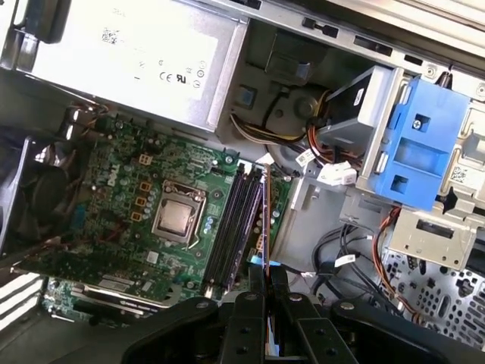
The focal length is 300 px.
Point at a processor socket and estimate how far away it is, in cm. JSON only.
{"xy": [177, 219], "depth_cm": 34.9}
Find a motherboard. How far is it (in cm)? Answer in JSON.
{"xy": [164, 233], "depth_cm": 34.9}
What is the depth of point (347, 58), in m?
0.212
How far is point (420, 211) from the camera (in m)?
0.214
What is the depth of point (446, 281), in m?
0.279
